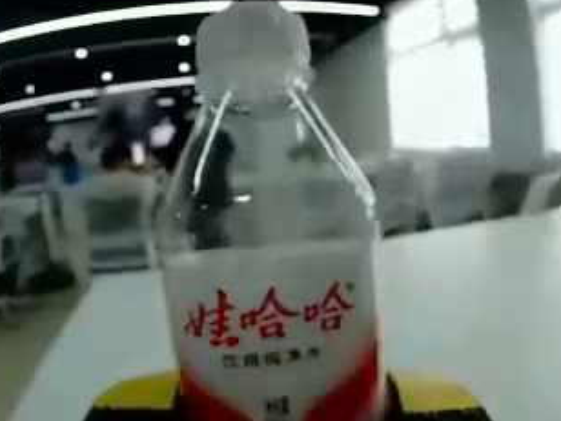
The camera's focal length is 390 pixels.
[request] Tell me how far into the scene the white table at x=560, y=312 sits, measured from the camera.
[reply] ~0.53 metres.
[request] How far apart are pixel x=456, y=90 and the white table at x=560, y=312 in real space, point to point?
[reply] ~3.31 metres.
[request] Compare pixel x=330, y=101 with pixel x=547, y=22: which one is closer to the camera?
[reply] Pixel x=547, y=22.
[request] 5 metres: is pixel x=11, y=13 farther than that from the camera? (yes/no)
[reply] No.
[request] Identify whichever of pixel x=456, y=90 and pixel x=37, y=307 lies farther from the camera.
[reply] Pixel x=456, y=90.
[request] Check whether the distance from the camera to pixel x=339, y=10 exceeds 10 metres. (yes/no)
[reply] No.
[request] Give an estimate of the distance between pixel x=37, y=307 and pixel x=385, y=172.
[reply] ~2.91 metres.
